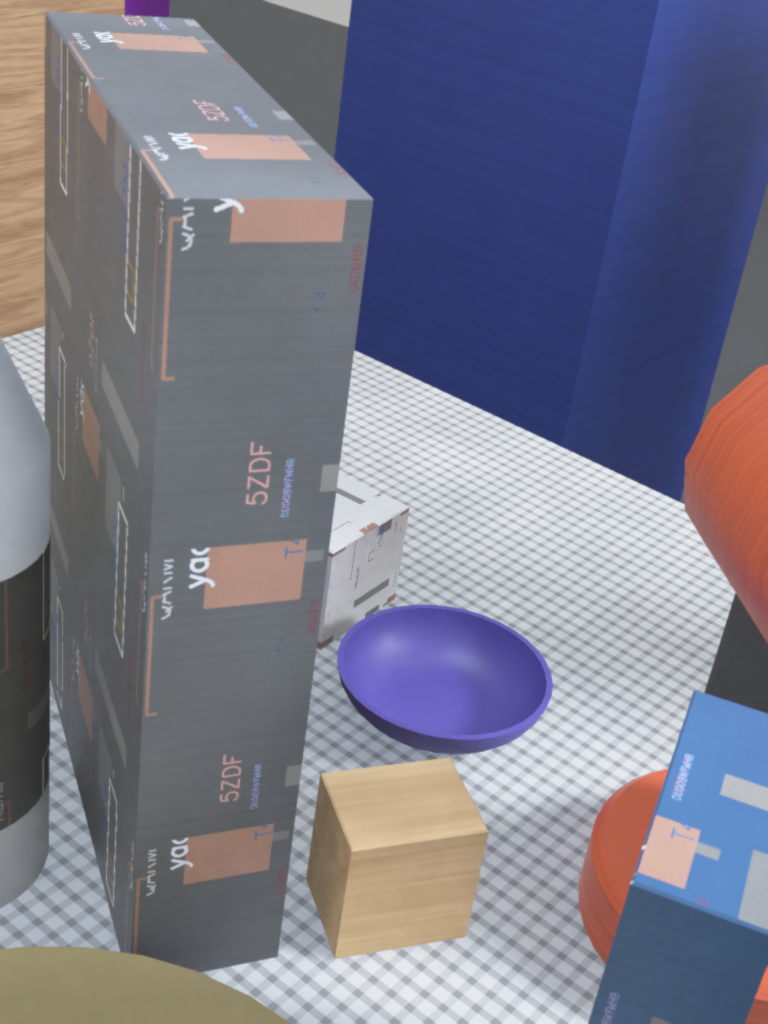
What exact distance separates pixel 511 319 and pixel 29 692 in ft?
4.579

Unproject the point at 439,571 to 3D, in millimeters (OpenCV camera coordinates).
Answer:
(31, 33, 769)

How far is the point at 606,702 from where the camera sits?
68.6 centimetres

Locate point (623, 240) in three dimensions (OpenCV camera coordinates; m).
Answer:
(0.299, -0.339, 1.720)

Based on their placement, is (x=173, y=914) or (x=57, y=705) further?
(x=57, y=705)

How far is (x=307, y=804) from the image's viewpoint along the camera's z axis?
0.597 m

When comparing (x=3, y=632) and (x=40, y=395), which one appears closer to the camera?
(x=3, y=632)

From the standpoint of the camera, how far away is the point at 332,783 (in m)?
0.525

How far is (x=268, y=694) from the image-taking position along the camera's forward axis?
0.452 metres

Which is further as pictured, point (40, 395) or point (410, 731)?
point (40, 395)

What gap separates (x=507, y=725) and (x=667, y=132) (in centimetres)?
122.1

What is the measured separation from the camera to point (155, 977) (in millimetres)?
481

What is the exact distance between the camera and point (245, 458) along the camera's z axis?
401mm

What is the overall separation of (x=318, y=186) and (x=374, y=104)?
154.0 centimetres

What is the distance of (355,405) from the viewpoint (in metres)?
0.933

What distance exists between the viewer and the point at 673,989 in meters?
0.351

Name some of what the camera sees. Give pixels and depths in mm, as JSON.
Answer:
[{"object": "block", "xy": [394, 856], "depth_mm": 505}]

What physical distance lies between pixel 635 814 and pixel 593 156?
1.234 meters
